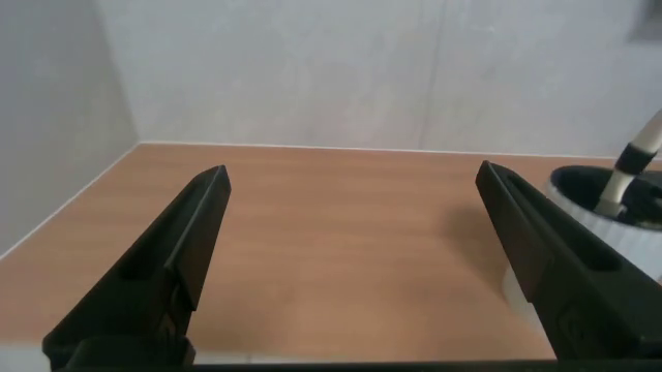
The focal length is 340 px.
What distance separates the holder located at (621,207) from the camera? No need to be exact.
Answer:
37 centimeters
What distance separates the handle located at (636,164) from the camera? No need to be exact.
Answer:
35 centimeters
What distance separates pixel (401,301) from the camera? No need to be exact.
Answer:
50 centimeters
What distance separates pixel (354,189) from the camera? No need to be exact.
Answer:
75 centimeters
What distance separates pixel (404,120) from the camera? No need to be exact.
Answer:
88 centimeters
